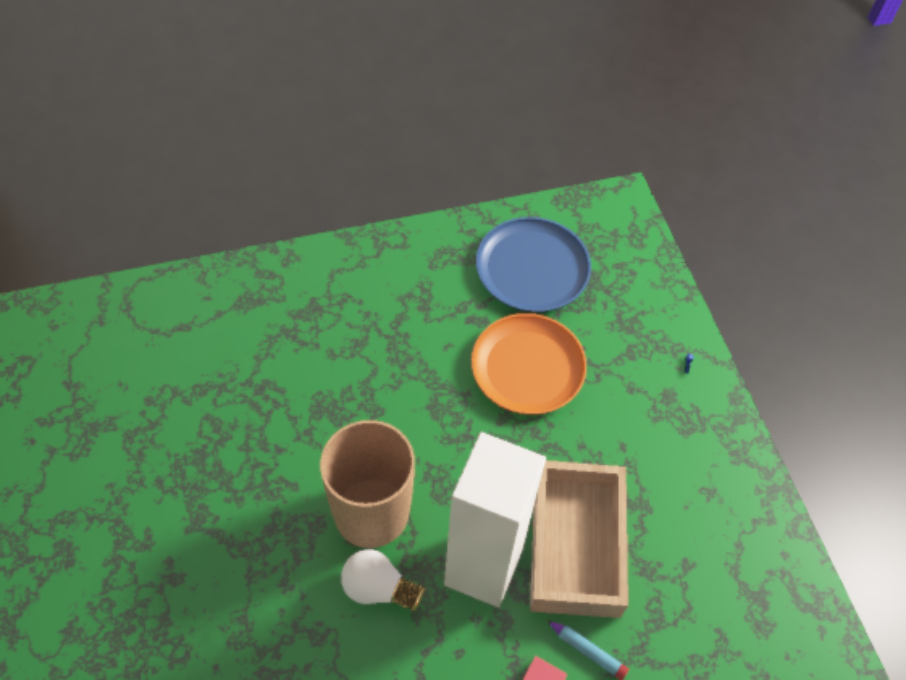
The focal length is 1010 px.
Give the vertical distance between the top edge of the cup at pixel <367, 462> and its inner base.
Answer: About 4.8 inches.
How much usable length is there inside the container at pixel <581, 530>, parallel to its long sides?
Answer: About 5.1 inches.
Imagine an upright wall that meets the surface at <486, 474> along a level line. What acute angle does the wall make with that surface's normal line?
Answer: About 0 deg.
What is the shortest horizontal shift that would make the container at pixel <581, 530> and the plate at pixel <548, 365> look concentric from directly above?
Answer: About 8.4 inches.
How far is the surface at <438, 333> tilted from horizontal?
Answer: About 0 deg.
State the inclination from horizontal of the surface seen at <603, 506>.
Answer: About 0 deg.
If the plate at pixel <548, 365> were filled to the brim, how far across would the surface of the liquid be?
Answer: About 5.0 inches.
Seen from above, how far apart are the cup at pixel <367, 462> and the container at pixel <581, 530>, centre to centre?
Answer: About 8.5 inches.
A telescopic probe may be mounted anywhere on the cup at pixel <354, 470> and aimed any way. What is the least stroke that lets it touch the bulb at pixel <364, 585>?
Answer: About 0.4 inches.
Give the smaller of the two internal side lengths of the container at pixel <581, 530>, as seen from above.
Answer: About 3.0 inches.
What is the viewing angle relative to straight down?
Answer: About 31 deg.
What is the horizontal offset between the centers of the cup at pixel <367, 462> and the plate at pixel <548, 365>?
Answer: About 9.6 inches.
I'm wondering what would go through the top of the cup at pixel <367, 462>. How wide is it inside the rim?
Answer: About 3.3 inches.
